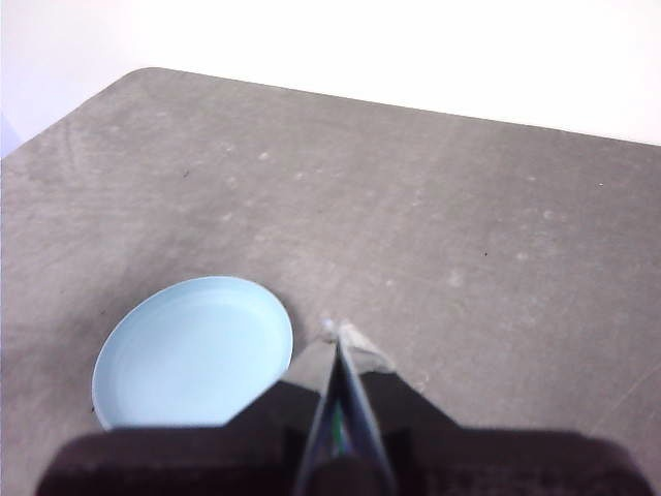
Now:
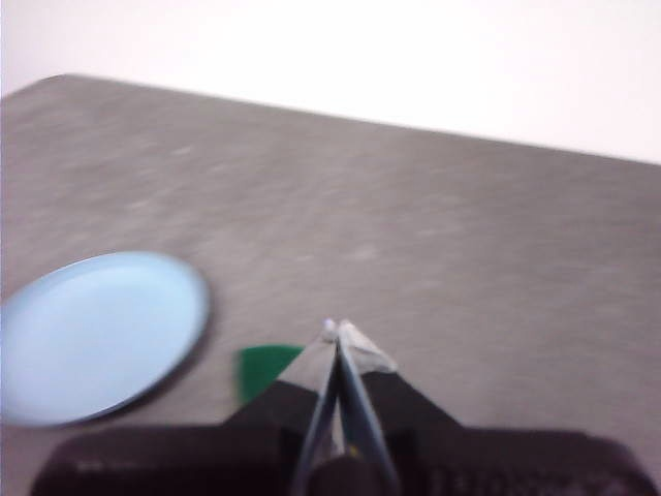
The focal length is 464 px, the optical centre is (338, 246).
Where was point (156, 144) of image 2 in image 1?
[238, 147]
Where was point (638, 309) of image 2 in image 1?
out of view
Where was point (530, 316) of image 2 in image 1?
[644, 364]
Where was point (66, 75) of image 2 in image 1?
[149, 69]
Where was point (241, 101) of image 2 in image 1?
[320, 95]
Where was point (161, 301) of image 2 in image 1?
[251, 328]
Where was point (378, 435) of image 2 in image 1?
on the gripper
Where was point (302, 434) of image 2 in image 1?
on the gripper
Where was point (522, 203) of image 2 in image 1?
[634, 219]
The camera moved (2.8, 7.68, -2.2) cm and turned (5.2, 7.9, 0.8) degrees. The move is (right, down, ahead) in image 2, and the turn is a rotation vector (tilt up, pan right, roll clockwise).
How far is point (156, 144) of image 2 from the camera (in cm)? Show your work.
In image 1: (238, 147)
Lens distortion: small
Corrected for the turn = (238, 147) rotated by (-5.2, -7.9, -0.8) degrees = (169, 189)
Shift in y = 189 - 144 = 45 px
Pixels from centre = 189 - 246 = -57 px
Depth = (focal length · move down - pixels from centre · move ahead) / shift = (464 · 7.68 - (-57) · (-2.2)) / 45 = (3563.52 - 125.4) / 45 = 3438.12 / 45 = 76.4 cm
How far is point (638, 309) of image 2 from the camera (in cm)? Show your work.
In image 1: out of view, so can't triangulate
Depth by eye ≈ 50.0 cm
